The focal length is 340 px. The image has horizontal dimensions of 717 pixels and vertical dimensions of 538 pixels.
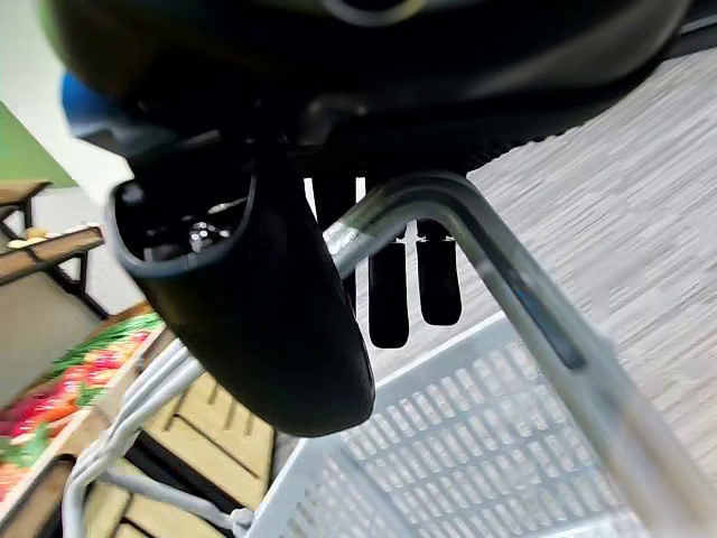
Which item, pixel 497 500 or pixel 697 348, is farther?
pixel 697 348

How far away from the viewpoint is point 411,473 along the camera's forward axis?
0.980ft

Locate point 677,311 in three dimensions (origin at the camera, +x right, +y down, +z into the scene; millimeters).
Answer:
(757, 75, 796)

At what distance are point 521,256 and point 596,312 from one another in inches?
42.44

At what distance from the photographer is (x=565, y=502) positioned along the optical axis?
275 mm

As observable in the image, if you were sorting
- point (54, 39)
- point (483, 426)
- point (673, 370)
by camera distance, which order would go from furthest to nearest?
1. point (673, 370)
2. point (483, 426)
3. point (54, 39)

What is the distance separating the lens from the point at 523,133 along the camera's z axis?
0.187 feet

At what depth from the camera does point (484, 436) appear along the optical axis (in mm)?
273

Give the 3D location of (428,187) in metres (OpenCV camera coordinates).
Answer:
(0.015, -0.019, 0.069)

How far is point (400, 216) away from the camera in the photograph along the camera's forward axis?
0.071m

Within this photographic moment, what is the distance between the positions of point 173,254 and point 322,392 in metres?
0.038

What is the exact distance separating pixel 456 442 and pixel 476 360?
6.8 centimetres

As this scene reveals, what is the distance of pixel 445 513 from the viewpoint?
0.305 meters

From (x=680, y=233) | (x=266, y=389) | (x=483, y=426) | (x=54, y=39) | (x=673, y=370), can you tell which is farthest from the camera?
(x=680, y=233)

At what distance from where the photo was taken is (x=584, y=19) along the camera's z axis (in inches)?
1.73

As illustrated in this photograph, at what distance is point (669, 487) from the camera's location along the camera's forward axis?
54 millimetres

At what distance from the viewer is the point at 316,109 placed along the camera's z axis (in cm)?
5.0

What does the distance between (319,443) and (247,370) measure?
0.913ft

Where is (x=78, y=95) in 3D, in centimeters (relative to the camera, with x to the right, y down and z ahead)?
(-4.0, -2.6, 4.8)

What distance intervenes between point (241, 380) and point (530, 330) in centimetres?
5.4

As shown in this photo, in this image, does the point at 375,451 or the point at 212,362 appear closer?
the point at 212,362

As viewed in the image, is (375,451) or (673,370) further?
(673,370)

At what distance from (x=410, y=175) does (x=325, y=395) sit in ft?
0.161
